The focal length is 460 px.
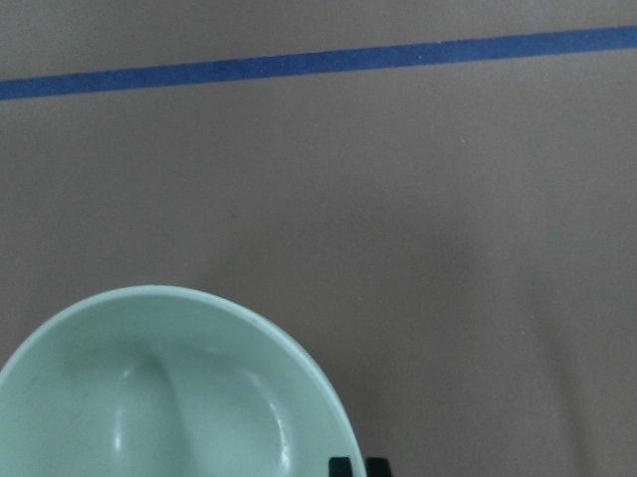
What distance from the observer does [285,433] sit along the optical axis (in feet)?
0.603

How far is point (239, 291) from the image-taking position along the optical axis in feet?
0.659

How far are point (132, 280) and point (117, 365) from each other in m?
0.041

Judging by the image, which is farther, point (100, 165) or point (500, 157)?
point (100, 165)

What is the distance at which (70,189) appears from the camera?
21.4cm

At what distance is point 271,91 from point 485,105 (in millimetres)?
93

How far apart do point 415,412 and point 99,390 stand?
0.126 meters

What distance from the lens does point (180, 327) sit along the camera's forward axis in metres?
0.175

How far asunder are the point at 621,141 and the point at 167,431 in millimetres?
220

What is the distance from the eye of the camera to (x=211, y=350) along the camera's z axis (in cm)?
18.2

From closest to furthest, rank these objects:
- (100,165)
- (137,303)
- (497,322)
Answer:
(137,303) < (497,322) < (100,165)

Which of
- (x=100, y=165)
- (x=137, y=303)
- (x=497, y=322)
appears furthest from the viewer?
(x=100, y=165)

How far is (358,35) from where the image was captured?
204mm

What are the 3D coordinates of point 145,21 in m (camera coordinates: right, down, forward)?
(-0.082, -0.101, 0.216)

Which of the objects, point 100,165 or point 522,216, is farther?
point 100,165

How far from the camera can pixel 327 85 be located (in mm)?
203

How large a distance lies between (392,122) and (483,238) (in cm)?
6.2

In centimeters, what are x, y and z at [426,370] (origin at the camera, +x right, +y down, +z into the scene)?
(4.4, 5.5, 19.0)

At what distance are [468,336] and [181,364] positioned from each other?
0.383ft

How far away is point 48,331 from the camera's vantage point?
16.1 cm

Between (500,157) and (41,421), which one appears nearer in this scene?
(41,421)

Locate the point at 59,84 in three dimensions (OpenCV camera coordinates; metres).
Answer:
(-0.124, -0.073, 0.219)

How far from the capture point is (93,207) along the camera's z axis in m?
0.212
